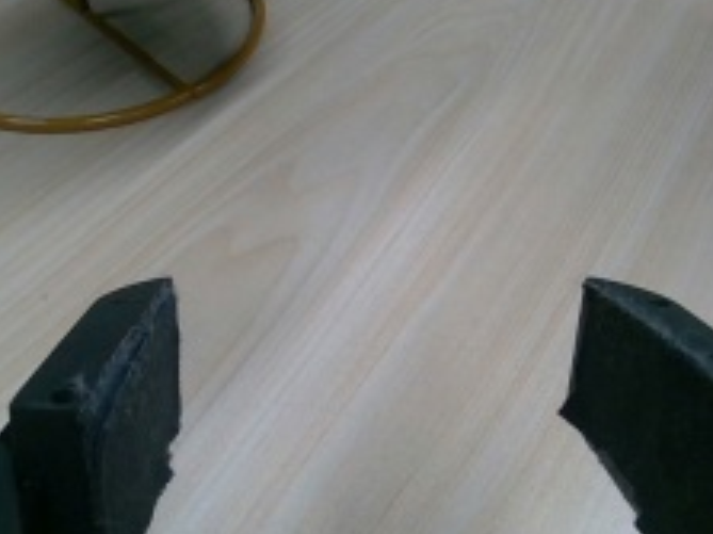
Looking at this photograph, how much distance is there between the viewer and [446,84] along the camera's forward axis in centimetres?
29.7

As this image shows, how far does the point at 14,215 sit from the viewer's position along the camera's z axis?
9.11 inches

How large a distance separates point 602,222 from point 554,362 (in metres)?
0.066

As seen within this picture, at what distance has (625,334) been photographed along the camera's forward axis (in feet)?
0.303

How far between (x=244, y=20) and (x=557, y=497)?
0.241 m

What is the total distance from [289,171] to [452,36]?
11.7 cm

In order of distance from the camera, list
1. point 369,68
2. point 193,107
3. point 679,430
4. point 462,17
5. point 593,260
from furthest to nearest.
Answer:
1. point 462,17
2. point 369,68
3. point 193,107
4. point 593,260
5. point 679,430

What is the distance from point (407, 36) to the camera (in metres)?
0.318

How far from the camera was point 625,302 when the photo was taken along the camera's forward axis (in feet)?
0.312

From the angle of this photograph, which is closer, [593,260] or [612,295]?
[612,295]

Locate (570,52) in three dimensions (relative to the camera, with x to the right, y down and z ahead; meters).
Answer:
(0.096, -0.096, 0.319)

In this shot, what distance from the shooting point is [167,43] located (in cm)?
30.1

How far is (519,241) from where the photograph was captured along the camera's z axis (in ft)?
0.799

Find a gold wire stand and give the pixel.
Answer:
(75, 52)

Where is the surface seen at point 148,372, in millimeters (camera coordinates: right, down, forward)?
(-26, 13, 86)

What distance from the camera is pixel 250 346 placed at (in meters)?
0.206

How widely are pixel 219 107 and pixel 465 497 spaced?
177 mm

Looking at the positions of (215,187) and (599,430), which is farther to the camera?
(215,187)
